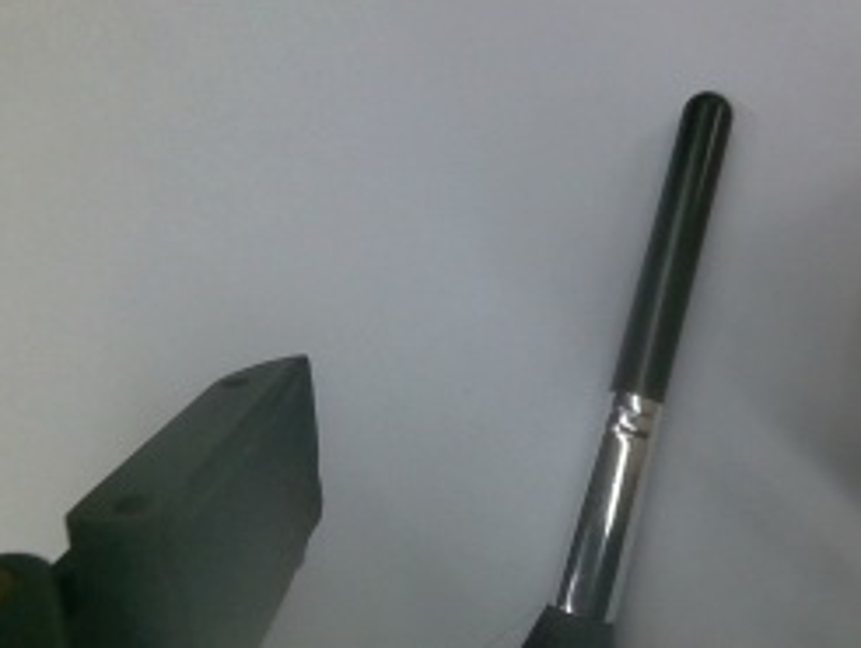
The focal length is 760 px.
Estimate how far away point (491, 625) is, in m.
0.164
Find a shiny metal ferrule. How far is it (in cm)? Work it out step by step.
Location: (586, 600)
Edges: (582, 613), (643, 397)
Apparent size = √((643 - 582)² + (613 - 397)²) = 224 px
True size ≈ 4.5 cm
Depth = focal length · true size / apparent size = 760 · 4.5 / 224 = 15.3 cm
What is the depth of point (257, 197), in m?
0.194
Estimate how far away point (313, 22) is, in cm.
20.3
